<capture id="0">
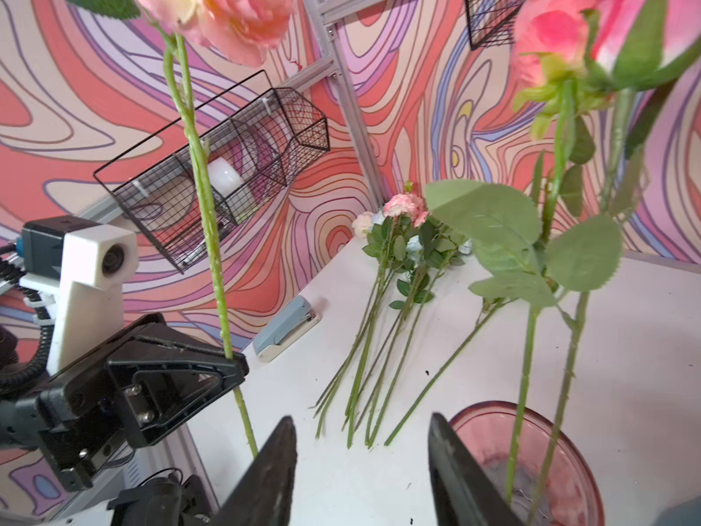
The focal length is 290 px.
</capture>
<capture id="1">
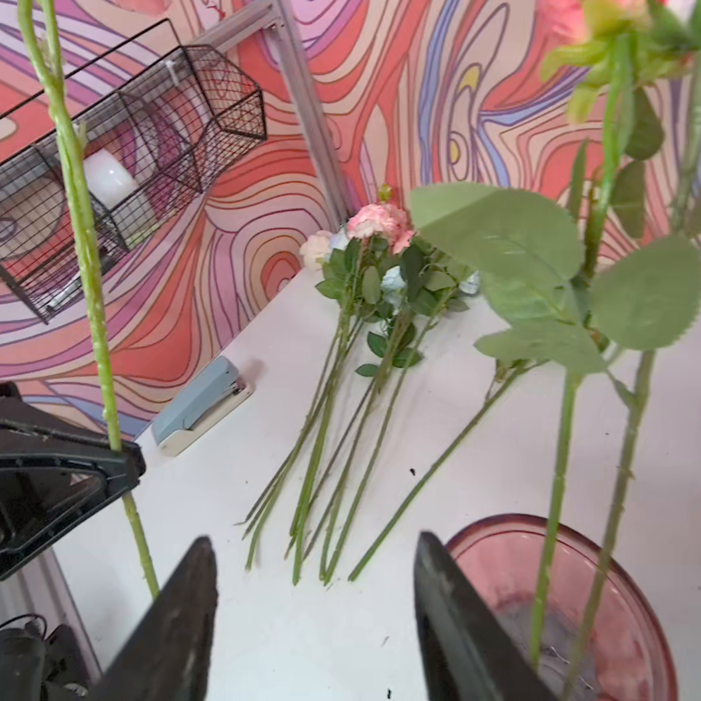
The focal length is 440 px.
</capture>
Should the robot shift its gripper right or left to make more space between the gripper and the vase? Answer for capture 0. Left.
